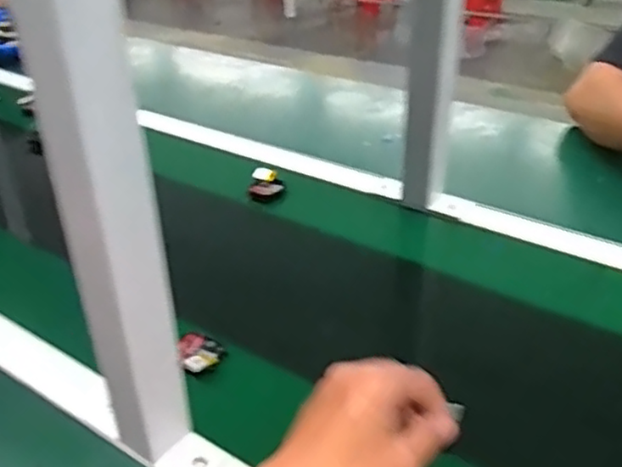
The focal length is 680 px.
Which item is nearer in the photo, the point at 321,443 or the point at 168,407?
the point at 321,443

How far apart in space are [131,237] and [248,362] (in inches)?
8.99

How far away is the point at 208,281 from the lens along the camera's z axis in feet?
2.612

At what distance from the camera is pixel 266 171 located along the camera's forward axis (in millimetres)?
839

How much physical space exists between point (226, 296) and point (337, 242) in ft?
0.493

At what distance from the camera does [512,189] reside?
920 millimetres

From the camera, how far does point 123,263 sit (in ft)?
1.339

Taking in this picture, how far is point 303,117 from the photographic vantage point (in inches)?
44.86

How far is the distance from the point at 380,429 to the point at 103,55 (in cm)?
25.9

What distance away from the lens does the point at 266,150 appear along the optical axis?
2.891 feet

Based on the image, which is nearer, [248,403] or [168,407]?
[168,407]

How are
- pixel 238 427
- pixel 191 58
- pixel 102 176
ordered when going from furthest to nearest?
pixel 191 58 > pixel 238 427 > pixel 102 176

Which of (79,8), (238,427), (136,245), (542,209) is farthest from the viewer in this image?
(542,209)

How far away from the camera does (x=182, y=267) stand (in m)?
0.774

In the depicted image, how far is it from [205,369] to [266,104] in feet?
2.173

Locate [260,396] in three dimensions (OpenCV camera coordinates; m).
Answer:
(-0.044, 0.140, 0.582)

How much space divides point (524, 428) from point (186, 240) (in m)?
0.491

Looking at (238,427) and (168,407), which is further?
(238,427)

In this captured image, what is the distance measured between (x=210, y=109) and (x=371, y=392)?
82.4 centimetres

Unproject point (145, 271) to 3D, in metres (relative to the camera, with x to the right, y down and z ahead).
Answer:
(-0.105, 0.024, 0.423)

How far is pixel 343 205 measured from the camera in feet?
2.781

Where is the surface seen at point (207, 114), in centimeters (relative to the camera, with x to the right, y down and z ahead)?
(-17.6, -20.2, 114.2)

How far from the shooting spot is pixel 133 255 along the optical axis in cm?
41.1
